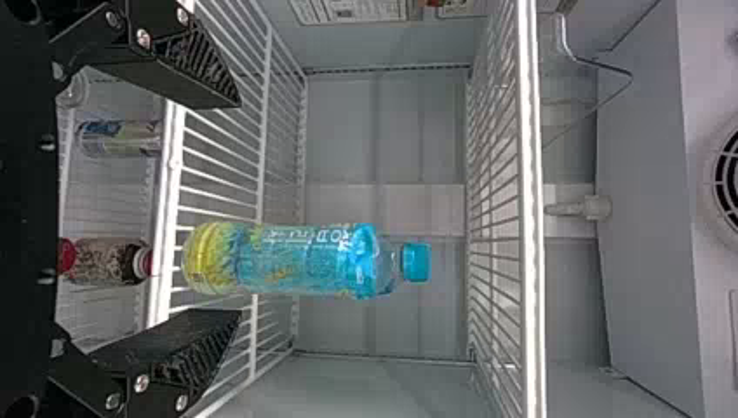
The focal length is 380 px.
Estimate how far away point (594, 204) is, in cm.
53.2
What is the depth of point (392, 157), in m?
0.64
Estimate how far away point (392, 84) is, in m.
0.65
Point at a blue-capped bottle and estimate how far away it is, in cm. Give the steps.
Pixel: (296, 260)
Opposite edges: (183, 258), (430, 262)
Apparent size = √((430 − 183)² + (262 − 258)²) = 247 px
Physical size ≈ 20.5 cm
Depth = focal length × physical size / apparent size = 380 × 20.5 / 247 = 31.5 cm
